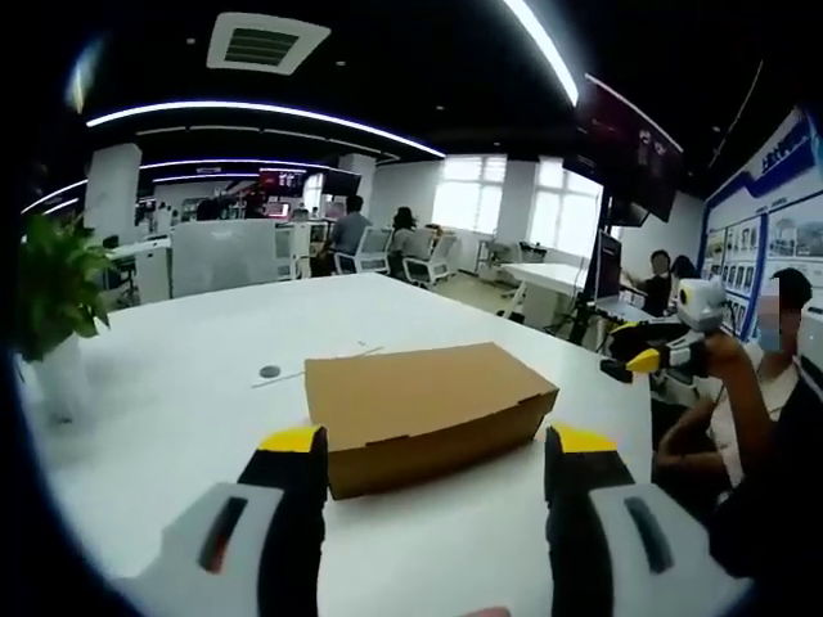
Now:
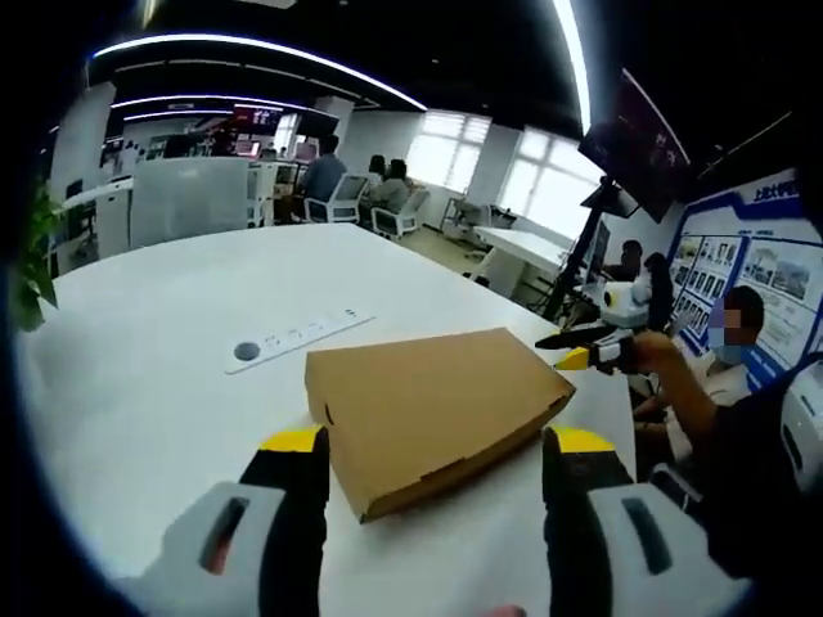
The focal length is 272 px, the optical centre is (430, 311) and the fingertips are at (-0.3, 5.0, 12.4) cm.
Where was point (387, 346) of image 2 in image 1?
[379, 357]
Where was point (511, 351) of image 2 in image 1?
[495, 359]
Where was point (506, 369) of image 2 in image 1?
[487, 373]
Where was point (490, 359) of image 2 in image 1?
[474, 366]
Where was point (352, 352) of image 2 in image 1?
[346, 361]
